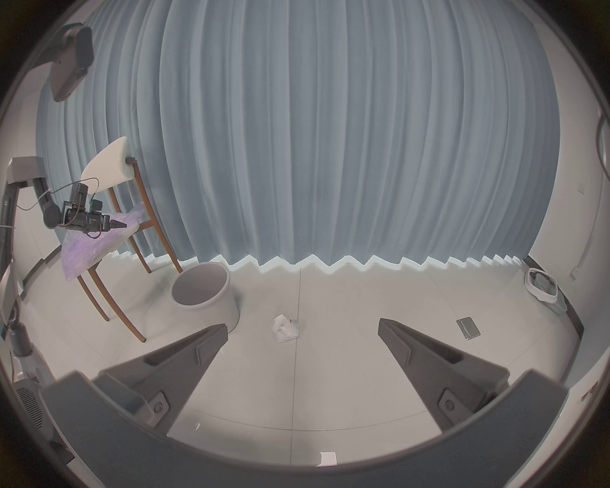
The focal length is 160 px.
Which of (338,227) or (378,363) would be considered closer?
(378,363)

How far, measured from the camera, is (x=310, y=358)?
1.689ft

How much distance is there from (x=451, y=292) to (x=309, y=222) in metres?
0.888

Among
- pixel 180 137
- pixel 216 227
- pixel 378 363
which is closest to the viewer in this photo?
pixel 378 363

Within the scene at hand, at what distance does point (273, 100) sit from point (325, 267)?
0.843 meters

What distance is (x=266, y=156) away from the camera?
2.199 ft

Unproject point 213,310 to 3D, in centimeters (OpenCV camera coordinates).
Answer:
(-29.7, 21.0, 47.3)

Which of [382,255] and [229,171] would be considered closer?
[229,171]

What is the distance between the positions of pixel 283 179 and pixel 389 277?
738 mm

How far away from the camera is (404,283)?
0.779 metres

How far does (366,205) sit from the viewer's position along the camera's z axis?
74.7cm

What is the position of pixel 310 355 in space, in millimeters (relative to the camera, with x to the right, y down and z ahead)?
(23, 394, 524)

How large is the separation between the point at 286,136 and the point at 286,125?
0.041 m

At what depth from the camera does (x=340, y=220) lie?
762 mm

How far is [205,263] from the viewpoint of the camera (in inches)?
23.57

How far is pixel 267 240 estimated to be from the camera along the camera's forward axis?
0.865m

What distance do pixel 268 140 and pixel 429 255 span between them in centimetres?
108.8

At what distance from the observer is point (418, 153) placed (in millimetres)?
570

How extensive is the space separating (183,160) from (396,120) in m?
0.967

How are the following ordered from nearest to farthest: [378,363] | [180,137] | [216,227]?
[378,363] < [180,137] < [216,227]

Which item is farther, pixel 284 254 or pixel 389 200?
pixel 284 254

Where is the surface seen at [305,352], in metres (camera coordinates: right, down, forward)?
(0.005, 0.388, 0.534)

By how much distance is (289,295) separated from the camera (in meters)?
0.756
